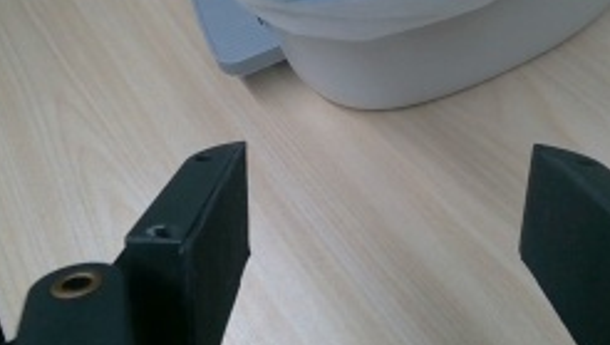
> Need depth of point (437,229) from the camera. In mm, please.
222
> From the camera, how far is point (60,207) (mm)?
273
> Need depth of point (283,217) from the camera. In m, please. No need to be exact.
0.24
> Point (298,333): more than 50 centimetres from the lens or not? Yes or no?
No
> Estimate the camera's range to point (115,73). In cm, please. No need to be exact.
30
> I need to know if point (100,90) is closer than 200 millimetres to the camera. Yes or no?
No
